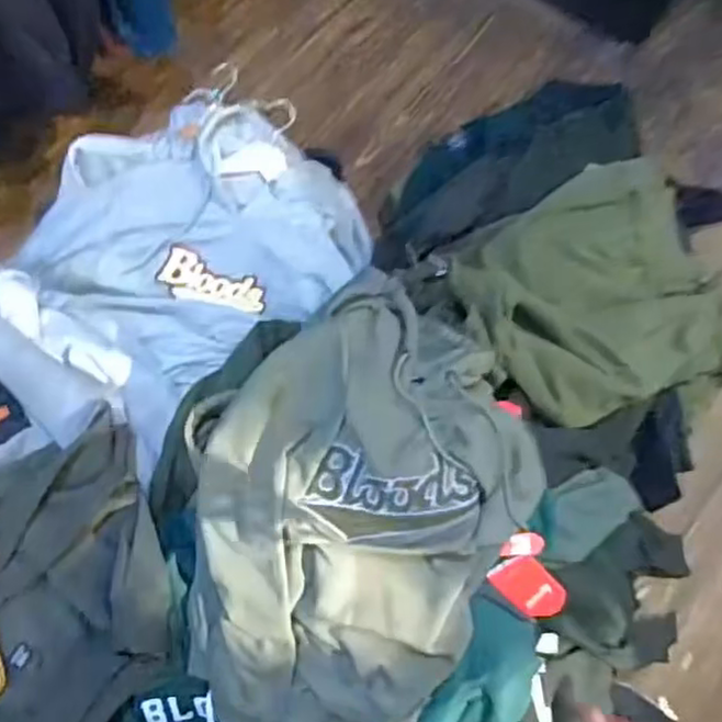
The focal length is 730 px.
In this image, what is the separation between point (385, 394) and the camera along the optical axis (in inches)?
35.92

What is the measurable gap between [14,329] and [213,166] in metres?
0.41

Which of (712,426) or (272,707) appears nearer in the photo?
(272,707)

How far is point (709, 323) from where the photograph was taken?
1346 millimetres

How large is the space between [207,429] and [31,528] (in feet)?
0.98

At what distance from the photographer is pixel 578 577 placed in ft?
3.51

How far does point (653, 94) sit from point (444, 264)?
0.83 metres

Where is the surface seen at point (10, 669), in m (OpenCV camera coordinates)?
(-0.509, 0.448, 1.025)

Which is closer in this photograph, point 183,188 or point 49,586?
point 49,586

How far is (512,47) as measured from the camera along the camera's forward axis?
1.78m

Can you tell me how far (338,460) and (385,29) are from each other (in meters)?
1.24

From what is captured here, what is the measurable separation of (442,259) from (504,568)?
0.53m

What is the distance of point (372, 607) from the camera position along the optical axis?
0.90 m

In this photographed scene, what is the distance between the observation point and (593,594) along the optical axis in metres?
1.09

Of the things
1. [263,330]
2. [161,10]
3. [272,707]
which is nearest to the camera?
[272,707]

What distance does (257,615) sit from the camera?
3.095 ft

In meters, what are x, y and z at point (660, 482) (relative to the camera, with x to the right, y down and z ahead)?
(0.558, 0.228, 1.413)

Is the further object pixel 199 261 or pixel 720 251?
pixel 720 251

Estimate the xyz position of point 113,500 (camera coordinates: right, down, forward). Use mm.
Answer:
(-359, 202, 1031)

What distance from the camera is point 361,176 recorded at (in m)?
1.65

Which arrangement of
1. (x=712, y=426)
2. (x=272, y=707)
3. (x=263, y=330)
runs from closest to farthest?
(x=272, y=707) < (x=263, y=330) < (x=712, y=426)

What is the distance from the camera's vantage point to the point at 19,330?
1072mm

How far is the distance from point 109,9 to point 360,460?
34.77 inches
